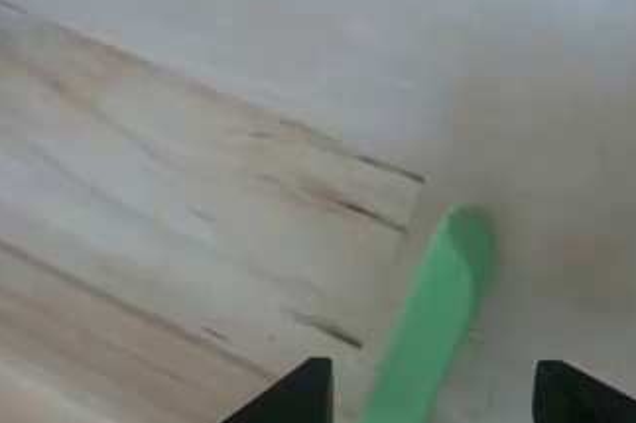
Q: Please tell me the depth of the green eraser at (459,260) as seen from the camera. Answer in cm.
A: 12 cm
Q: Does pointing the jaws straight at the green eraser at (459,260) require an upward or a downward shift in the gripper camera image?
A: up
